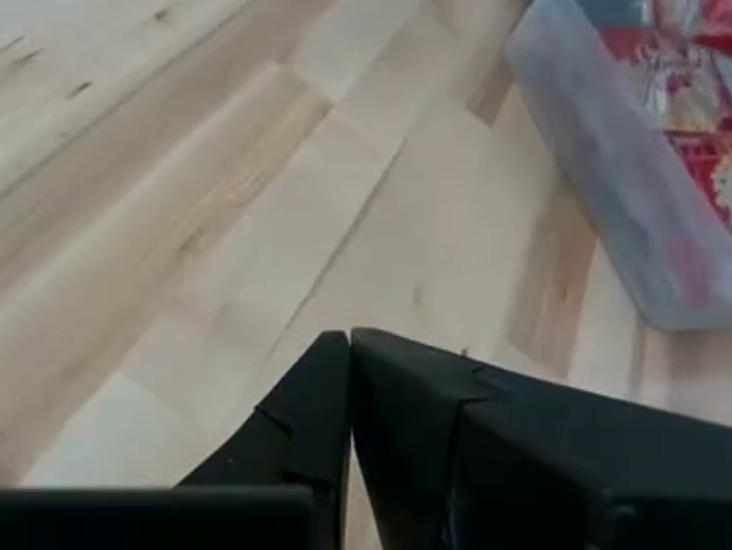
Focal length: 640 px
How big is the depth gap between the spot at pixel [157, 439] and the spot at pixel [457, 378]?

5.7 inches

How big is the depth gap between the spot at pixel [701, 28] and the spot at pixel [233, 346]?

4.6 inches

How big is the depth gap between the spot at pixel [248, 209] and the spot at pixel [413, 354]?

8.3 inches

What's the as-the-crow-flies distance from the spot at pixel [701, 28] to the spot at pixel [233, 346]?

12.4 inches

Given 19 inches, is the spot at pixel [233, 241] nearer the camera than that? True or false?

True

